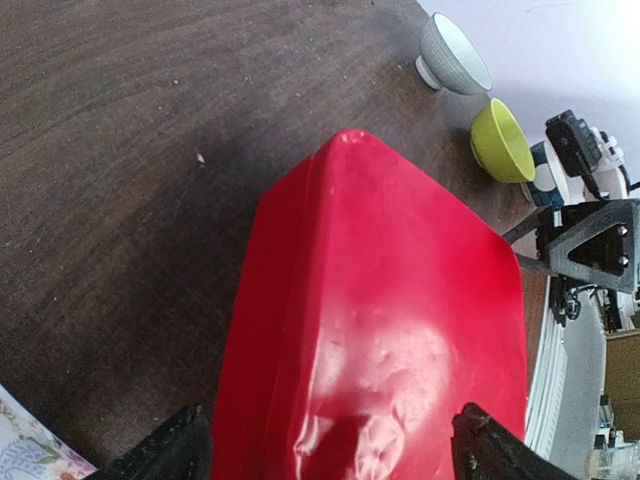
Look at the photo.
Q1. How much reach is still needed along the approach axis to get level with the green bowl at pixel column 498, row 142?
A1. about 28.8 cm

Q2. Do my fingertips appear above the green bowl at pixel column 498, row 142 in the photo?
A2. no

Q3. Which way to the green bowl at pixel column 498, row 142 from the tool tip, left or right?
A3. right

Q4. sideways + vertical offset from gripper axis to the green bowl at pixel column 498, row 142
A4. right 18.5 cm, up 6.0 cm

